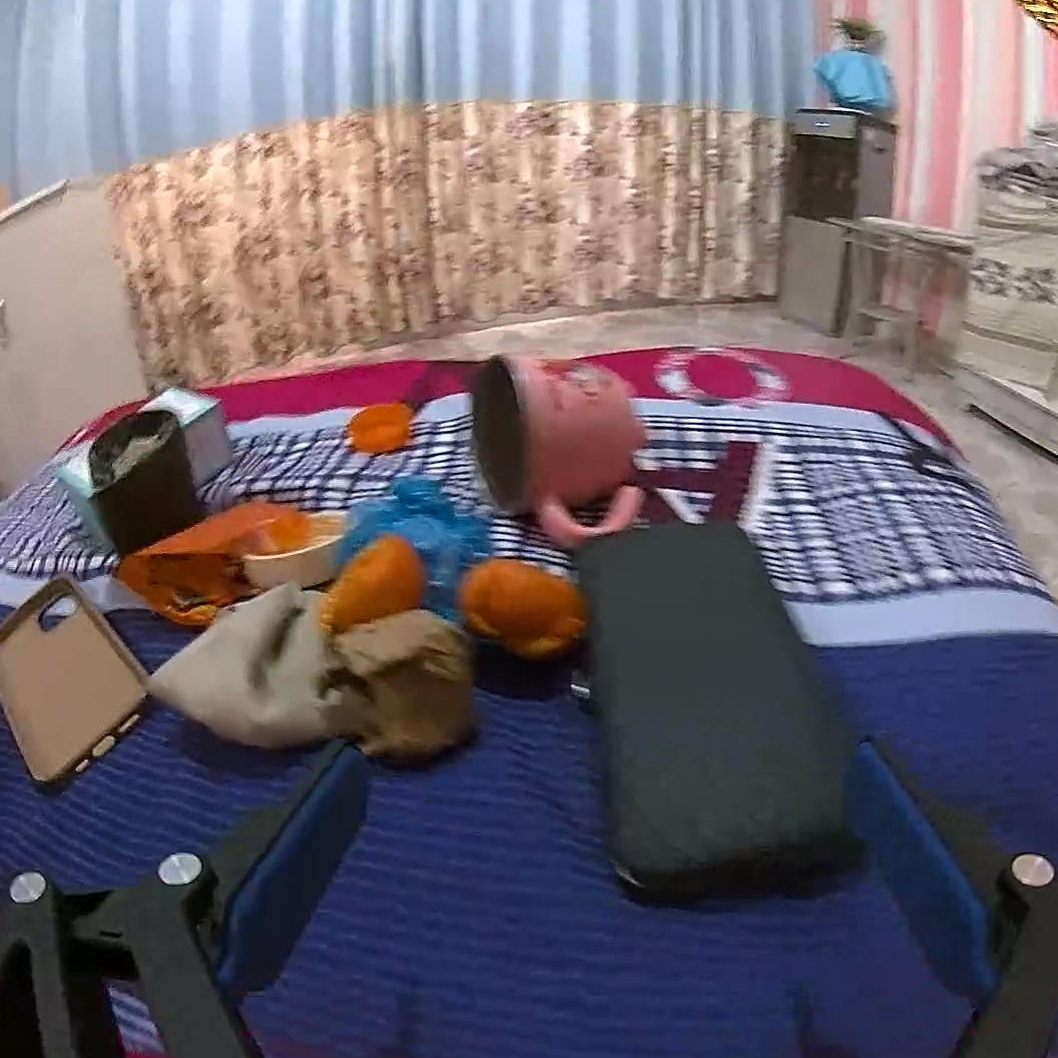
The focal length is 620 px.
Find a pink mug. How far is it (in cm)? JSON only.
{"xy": [559, 433], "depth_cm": 26.4}
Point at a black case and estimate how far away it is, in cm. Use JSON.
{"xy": [726, 745], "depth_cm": 17.9}
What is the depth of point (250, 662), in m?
0.189
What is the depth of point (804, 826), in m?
0.156
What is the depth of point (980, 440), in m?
1.596
